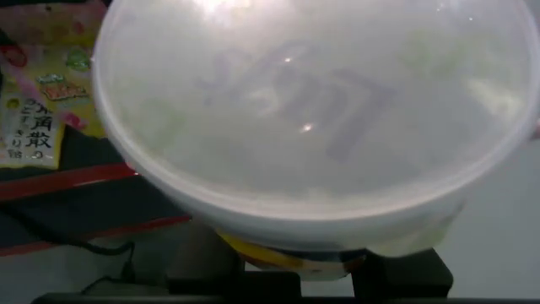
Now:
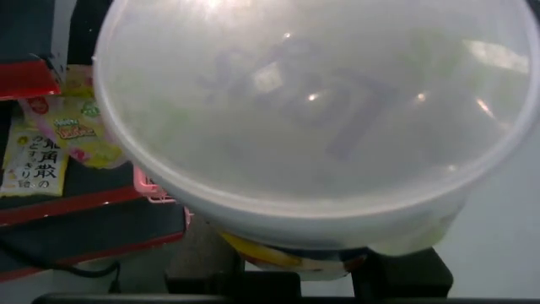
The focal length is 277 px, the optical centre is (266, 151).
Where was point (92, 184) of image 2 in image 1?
[92, 156]
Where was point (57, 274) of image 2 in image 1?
[72, 249]
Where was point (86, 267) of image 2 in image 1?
[101, 243]
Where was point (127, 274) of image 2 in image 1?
[143, 253]
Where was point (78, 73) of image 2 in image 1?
[62, 14]
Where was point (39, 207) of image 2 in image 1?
[33, 181]
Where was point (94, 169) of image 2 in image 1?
[95, 139]
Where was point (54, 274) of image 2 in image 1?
[69, 250]
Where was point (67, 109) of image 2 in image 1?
[49, 61]
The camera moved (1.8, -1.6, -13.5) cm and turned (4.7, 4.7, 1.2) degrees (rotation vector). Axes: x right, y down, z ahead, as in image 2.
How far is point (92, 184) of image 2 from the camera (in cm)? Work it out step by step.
Same point in image 1: (92, 156)
Lens distortion: small
With the camera's turn undone = (92, 156) rotated by (-4.7, -4.7, -1.2) degrees = (58, 184)
Shift in x = 58 - 92 = -34 px
Pixels from centre = 58 - 266 = -208 px
Depth = (focal length * move right - pixels from centre * move ahead) / shift = (277 * 1.8 - (-208) * (-13.5)) / (-34) = (498.6 - 2808) / (-34) = -2309.4 / (-34) = 67.9 cm
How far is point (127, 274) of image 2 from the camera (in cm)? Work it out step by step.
Same point in image 1: (143, 253)
Lens distortion: small
With the camera's turn undone = (143, 253) rotated by (-4.7, -4.7, -1.2) degrees = (112, 288)
Shift in x = 112 - 127 = -15 px
Pixels from centre = 112 - 266 = -154 px
Depth = (focal length * move right - pixels from centre * move ahead) / shift = (277 * 1.8 - (-154) * (-13.5)) / (-15) = (498.6 - 2079) / (-15) = -1580.4 / (-15) = 105.4 cm
